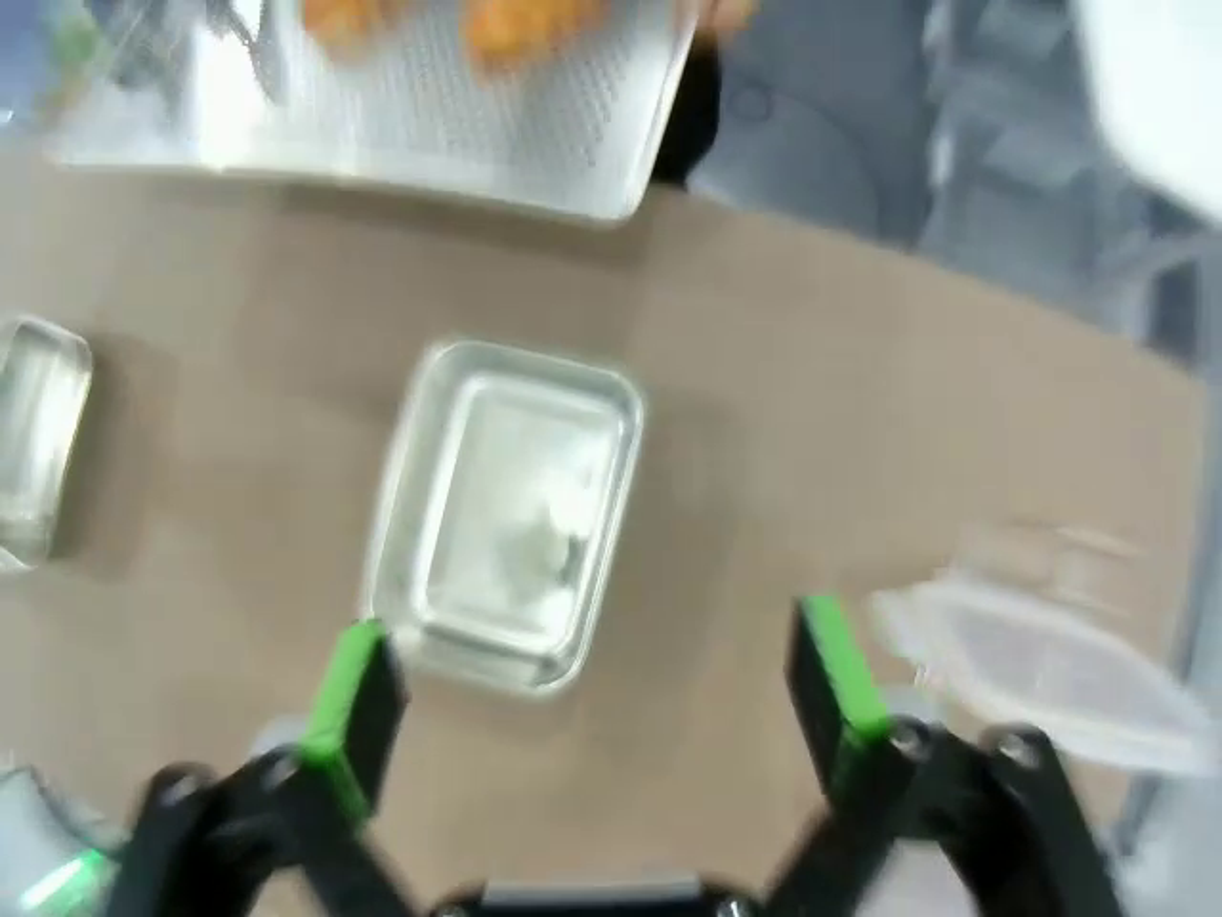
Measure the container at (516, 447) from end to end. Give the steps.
Actual span: about 20.9 cm
Endpoints: (460, 674), (537, 353)
Span in the image = sqrt((537 - 460)^2 + (674 - 353)^2) = 330 px
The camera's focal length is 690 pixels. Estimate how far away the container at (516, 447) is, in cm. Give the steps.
Distance = focal length * actual span / span in the image = 690 * 20.9 / 330 = 43.7 cm
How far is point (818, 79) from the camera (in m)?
1.42
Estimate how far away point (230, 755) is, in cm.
41.1
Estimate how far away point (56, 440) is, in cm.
45.0
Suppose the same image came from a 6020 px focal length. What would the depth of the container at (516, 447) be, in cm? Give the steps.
Distance = focal length * actual span / span in the image = 6020 * 20.9 / 330 = 381.3 cm
